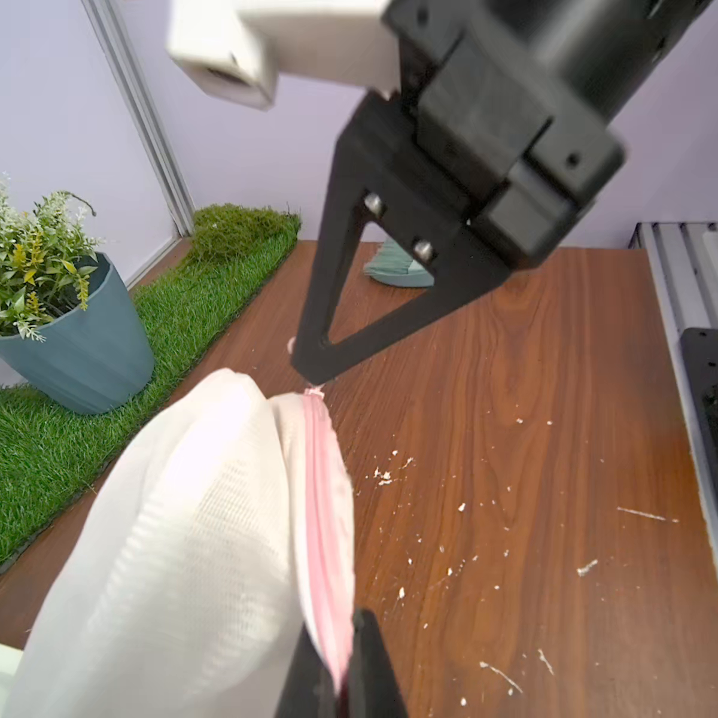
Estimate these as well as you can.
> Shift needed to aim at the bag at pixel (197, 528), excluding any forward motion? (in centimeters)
3.4 cm left, then 1.5 cm up
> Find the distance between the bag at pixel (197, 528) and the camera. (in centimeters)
9.9 cm
